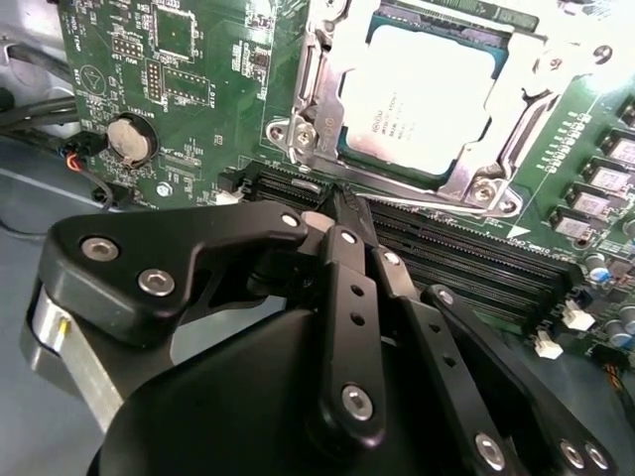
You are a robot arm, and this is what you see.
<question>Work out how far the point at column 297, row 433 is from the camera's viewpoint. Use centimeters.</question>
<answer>Approximately 6.4 centimeters.</answer>
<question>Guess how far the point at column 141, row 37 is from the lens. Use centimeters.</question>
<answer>Around 15.1 centimeters.</answer>
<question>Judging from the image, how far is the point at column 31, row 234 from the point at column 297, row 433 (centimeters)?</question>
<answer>Looks like 17.0 centimeters.</answer>
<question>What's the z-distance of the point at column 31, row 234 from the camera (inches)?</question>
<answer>I'd say 6.9 inches.</answer>
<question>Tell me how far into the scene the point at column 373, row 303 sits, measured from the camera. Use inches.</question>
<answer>Roughly 3.7 inches.</answer>
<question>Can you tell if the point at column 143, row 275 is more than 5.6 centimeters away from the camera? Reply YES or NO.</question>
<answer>YES</answer>
